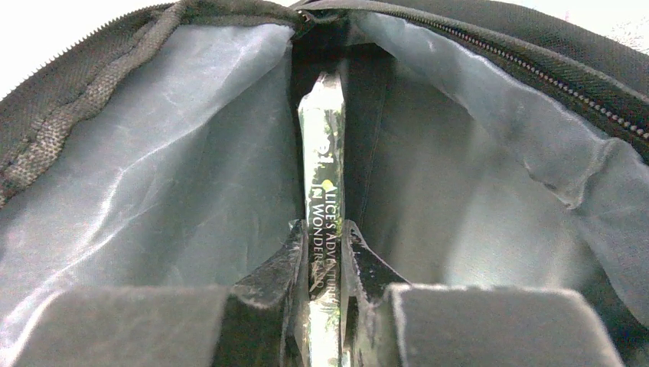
(1) Give me the depth of the spot at <514, 308>. In centimetres, please.
Solution: 3.3
(2) I need to know: is the spot at <299, 277> nearer the camera than the spot at <69, 86> is? Write 1 for yes and 0 for no.
Solution: 1
(3) Tell me how far into the scene the grey-lined bag at <153, 176> sits, measured from the camera. In centimetres, please.
Solution: 12.4
(4) Give me the depth of the green book at <323, 160>. In centimetres, please.
Solution: 10.6
(5) i need the depth for the spot at <257, 316>
In centimetres, please.
Solution: 4.5
(6) Quick one: the spot at <226, 329> nearer the lens than the spot at <220, 95>? Write 1 for yes and 0 for no.
Solution: 1
(7) Estimate the distance from the camera to the spot at <499, 127>. In centimetres, please.
Solution: 15.7
(8) Measure the grey-lined bag at <153, 176> to the spot at <220, 95>, straight line. In centimetres, please.
Solution: 4.2
